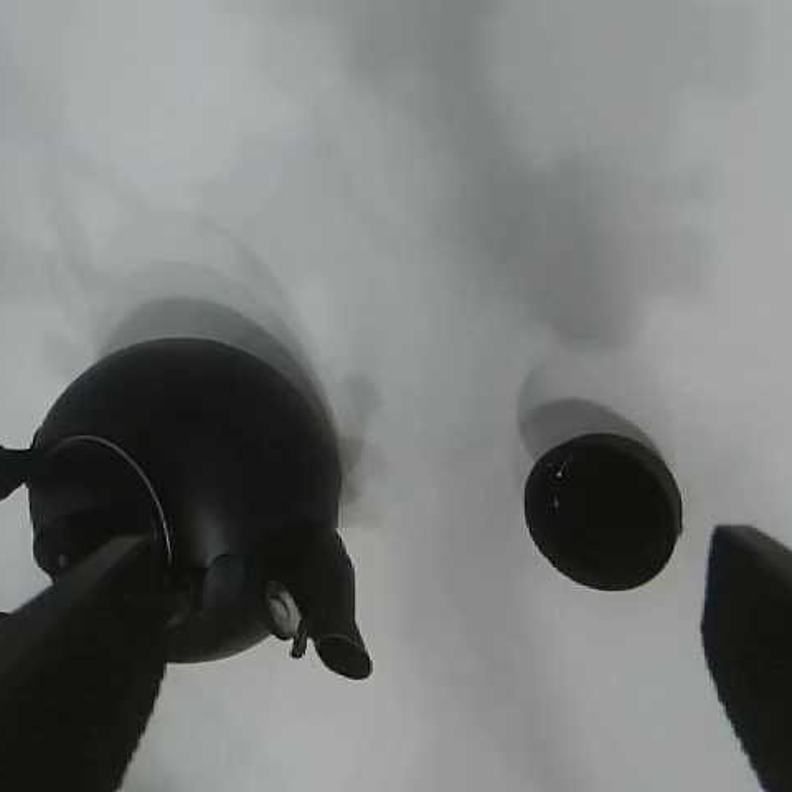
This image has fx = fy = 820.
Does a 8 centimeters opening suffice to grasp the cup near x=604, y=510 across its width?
yep

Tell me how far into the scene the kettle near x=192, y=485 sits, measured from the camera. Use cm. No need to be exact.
around 29 centimeters

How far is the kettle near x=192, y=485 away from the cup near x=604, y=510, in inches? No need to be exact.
around 6 inches

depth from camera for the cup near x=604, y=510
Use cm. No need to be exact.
around 31 centimeters

